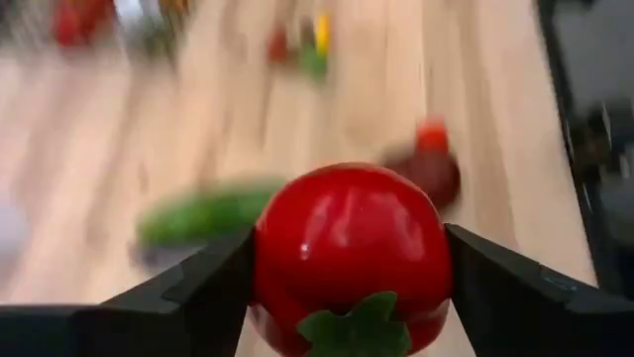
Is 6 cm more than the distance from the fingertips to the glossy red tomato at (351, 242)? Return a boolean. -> true
